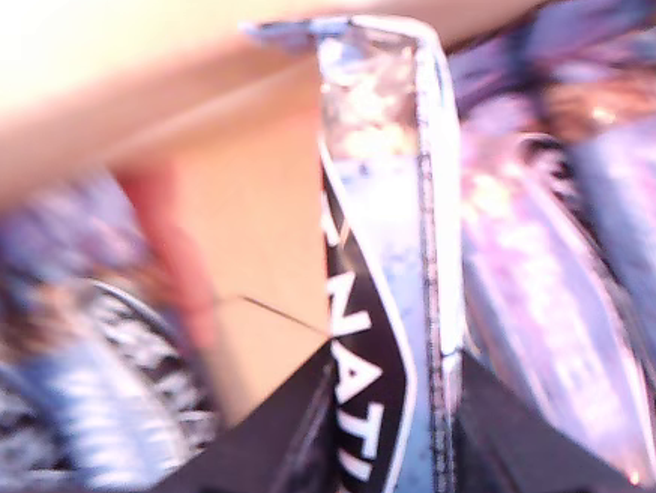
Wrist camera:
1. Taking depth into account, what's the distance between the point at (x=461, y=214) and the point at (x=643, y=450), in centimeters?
7.3 cm
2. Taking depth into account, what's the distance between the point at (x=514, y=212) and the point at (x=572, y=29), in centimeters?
4.7 cm
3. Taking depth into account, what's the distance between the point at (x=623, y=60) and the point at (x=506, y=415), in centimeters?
11.0 cm
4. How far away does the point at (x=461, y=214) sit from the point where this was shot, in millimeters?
170 mm
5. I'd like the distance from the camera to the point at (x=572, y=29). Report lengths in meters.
0.162 m
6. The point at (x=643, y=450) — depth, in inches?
6.5 in
